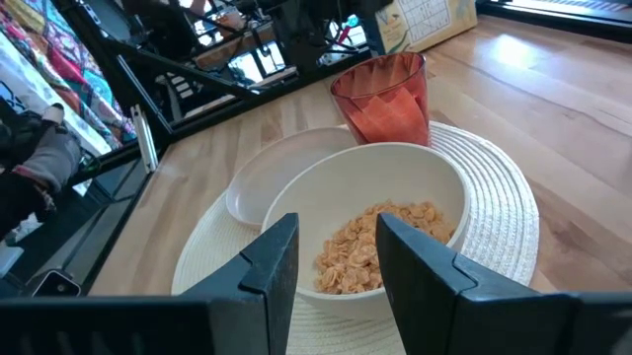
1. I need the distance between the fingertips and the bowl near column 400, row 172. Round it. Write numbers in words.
seventeen centimetres
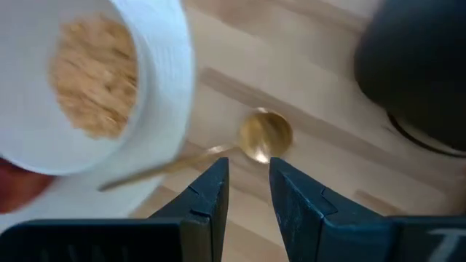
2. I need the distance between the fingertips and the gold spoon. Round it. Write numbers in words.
thirteen centimetres
